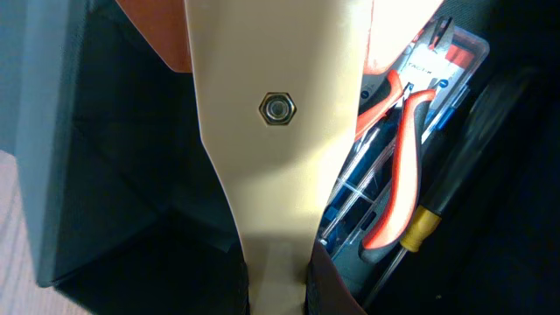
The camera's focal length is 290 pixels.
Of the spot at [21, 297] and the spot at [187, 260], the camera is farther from the spot at [21, 297].
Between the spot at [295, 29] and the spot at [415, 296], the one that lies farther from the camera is the spot at [415, 296].
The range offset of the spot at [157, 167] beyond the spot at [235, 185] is 11.4 centimetres.
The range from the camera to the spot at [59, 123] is 11.5 centimetres.
